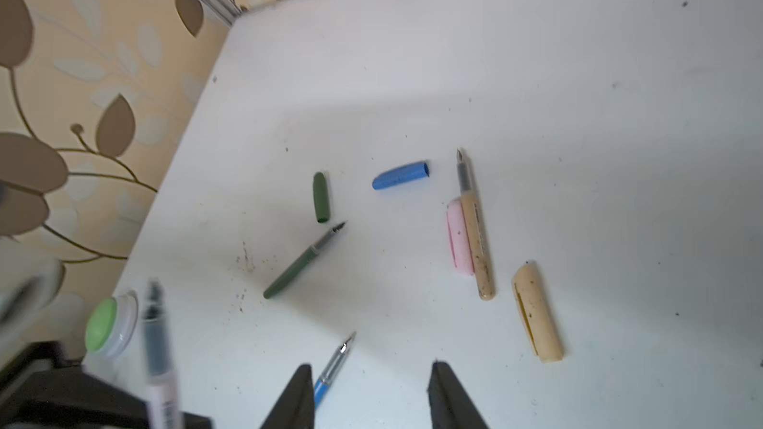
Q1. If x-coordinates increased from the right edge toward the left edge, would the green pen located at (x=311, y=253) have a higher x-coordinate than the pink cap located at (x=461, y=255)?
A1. yes

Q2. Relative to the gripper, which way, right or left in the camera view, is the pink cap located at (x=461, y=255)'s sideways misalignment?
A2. right

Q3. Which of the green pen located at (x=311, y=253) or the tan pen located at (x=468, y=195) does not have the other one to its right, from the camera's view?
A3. the tan pen

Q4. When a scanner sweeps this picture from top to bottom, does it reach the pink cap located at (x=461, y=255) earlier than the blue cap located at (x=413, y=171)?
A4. no

